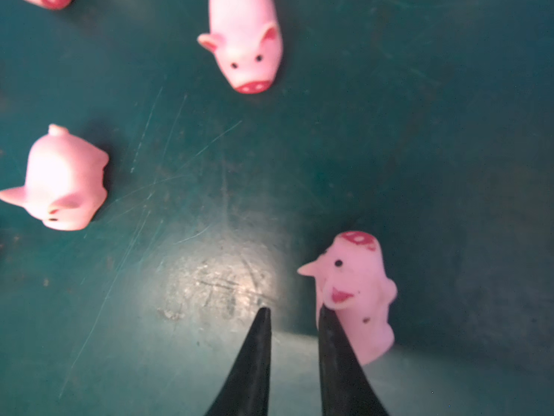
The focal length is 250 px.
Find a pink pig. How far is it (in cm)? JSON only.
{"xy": [243, 39], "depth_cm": 10.6}
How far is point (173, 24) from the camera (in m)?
0.14
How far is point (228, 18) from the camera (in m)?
0.11
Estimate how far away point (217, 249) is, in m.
0.13
